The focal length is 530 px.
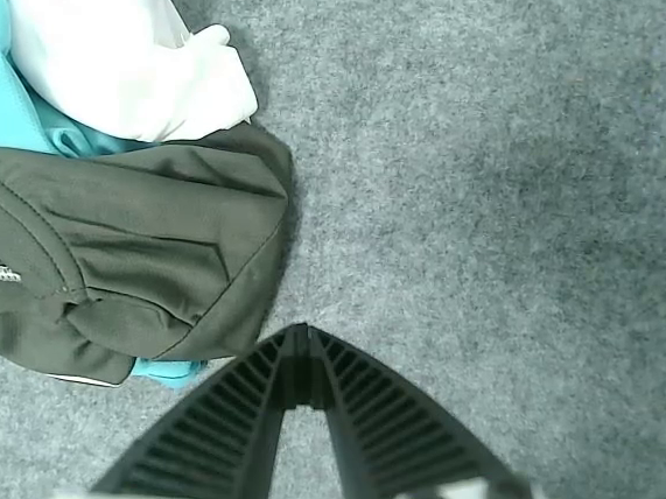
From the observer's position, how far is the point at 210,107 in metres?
0.23

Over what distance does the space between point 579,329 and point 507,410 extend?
49 mm

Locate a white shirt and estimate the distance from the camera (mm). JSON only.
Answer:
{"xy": [123, 50], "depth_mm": 218}

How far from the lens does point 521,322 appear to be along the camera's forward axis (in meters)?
0.24

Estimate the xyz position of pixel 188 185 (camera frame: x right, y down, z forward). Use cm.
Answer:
(-6.0, -2.7, 22.1)

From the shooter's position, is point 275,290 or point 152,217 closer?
point 152,217

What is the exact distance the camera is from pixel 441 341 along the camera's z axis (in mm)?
243

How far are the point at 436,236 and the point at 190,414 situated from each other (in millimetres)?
168

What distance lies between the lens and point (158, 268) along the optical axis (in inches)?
8.64

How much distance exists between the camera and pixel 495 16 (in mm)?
242

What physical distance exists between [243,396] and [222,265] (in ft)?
0.43

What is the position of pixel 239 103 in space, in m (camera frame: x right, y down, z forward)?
(-0.042, -0.066, 0.240)

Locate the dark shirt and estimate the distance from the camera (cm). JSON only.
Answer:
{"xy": [134, 261], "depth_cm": 21.6}

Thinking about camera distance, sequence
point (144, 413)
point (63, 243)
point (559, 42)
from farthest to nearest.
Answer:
1. point (144, 413)
2. point (559, 42)
3. point (63, 243)

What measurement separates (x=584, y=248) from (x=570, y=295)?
0.072ft

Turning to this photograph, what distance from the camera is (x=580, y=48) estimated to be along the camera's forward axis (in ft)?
0.78

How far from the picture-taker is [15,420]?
0.894 feet

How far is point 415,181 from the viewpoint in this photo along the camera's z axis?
0.807 feet

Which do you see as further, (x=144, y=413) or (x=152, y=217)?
(x=144, y=413)
